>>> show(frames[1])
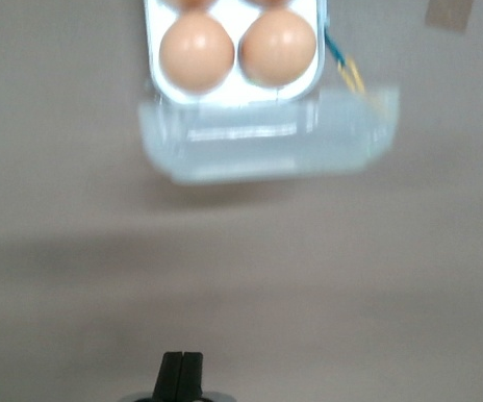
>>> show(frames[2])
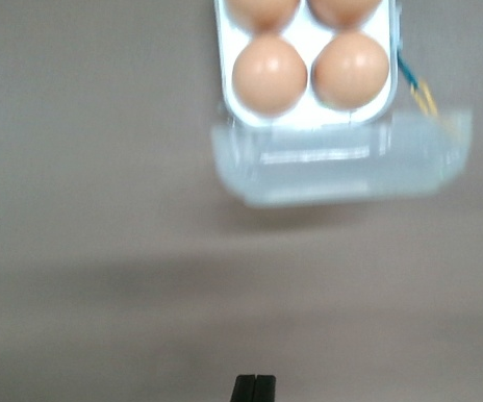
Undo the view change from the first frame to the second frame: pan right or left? right
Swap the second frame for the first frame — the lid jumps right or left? left
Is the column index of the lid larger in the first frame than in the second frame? no
